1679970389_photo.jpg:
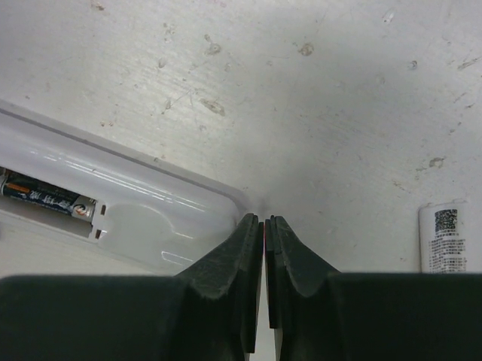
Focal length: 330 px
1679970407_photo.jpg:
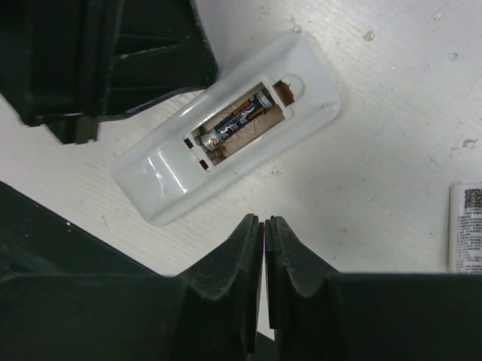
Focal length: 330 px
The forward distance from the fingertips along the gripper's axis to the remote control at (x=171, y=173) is 4.9 cm.
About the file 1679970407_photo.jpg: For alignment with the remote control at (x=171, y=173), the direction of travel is left.
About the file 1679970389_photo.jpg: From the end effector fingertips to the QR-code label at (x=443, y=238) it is 9.2 cm.
